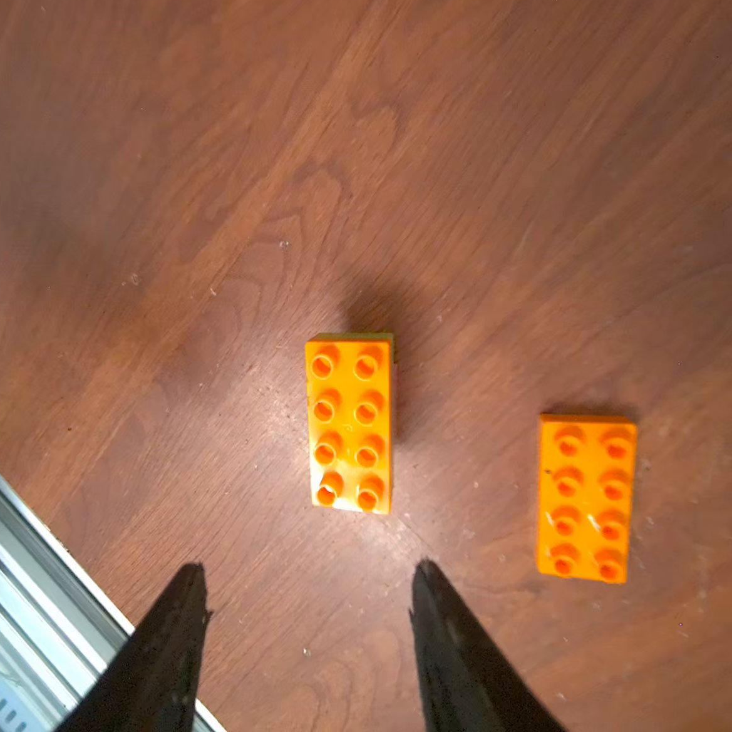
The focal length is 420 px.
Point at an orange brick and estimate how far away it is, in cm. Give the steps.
Pixel: (588, 446)
Opposite edges: (583, 578), (589, 417)
Apparent span = √((589 - 583)² + (578 - 417)²) = 161 px
Actual span ≈ 6.4 cm
Distance from the camera = focal length · actual span / apparent span = 420 · 6.4 / 161 = 16.7 cm
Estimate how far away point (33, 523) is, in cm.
29.6
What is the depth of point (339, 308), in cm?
19.1
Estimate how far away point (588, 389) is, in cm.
17.1
